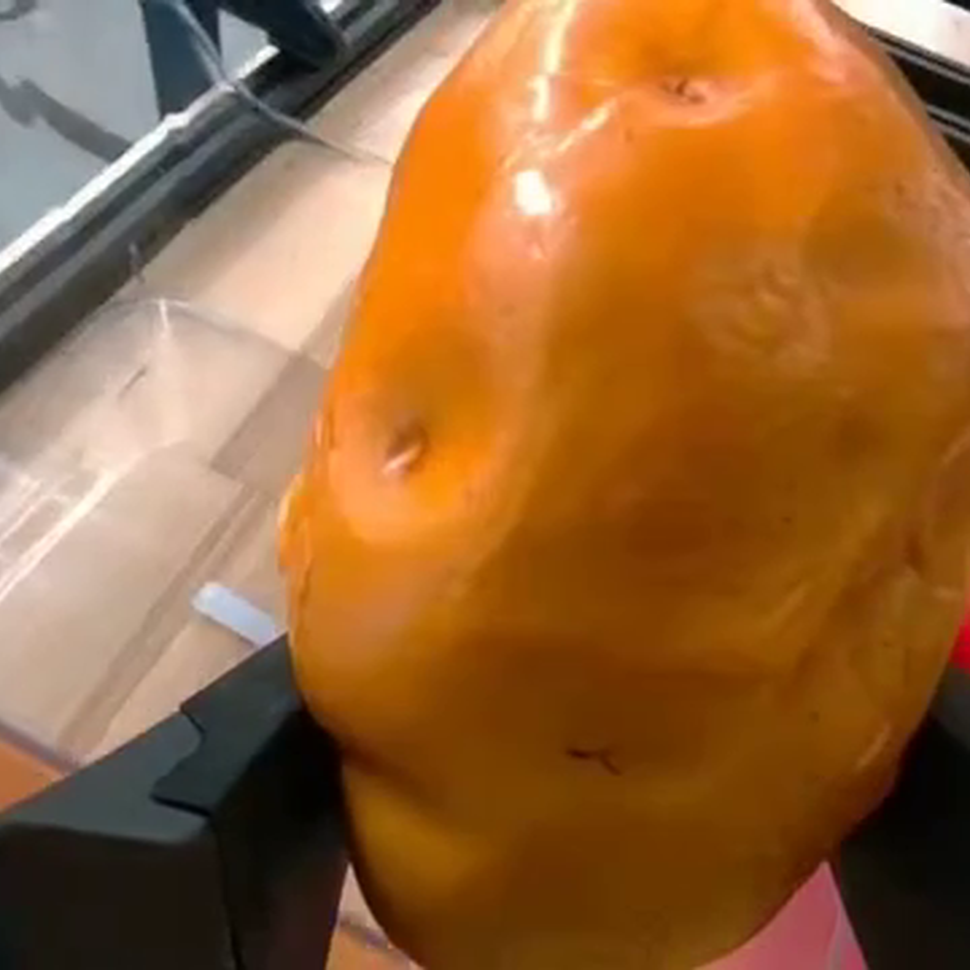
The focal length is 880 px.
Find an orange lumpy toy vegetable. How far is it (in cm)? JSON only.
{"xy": [637, 526], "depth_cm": 6.0}
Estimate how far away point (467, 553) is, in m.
0.062
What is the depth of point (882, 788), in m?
0.072
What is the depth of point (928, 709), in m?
0.074
